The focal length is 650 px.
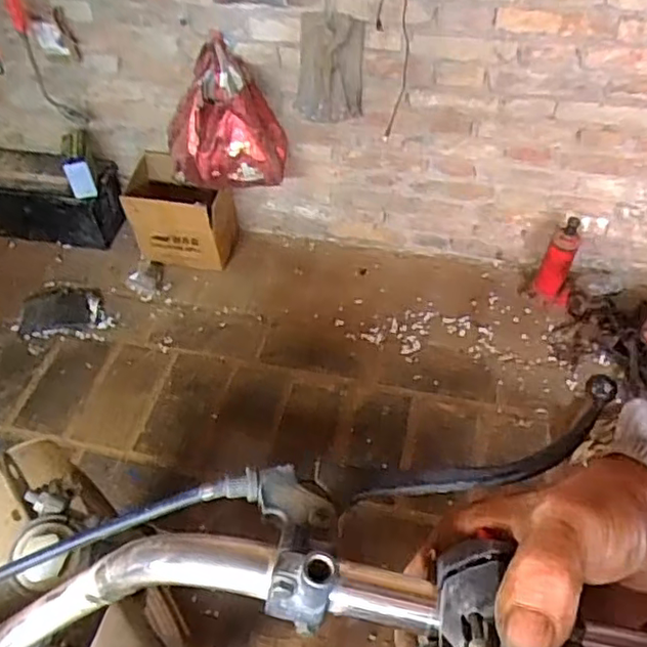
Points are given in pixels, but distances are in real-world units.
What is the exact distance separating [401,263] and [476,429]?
639 millimetres

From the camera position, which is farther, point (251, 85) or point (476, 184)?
point (476, 184)

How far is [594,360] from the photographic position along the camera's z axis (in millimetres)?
1694

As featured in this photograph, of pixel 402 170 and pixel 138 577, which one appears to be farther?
pixel 402 170

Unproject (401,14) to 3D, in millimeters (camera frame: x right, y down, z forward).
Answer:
(172, -678, 1423)

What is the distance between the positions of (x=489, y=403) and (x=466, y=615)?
139.2cm

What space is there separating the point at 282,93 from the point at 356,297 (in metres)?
0.596

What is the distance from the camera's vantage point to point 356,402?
1615mm

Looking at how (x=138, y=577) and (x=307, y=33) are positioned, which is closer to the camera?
(x=138, y=577)

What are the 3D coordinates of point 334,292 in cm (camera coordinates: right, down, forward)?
(3.1, -9.1, 189.0)

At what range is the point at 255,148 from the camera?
5.341 ft

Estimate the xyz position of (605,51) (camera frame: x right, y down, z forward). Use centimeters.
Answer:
(64.1, -61.7, 147.1)

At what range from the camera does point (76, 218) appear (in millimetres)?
1931

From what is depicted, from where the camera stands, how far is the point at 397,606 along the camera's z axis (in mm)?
266

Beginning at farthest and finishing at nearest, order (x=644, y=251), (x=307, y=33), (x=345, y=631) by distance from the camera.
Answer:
(x=644, y=251) → (x=307, y=33) → (x=345, y=631)

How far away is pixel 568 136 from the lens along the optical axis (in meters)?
1.622

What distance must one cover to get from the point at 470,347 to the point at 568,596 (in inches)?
60.59

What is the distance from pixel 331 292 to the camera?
6.184ft

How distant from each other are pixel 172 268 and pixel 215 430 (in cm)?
57.5

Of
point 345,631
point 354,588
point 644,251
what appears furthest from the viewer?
point 644,251

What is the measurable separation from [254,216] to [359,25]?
708 mm

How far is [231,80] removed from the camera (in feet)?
5.183

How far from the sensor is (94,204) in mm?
1885
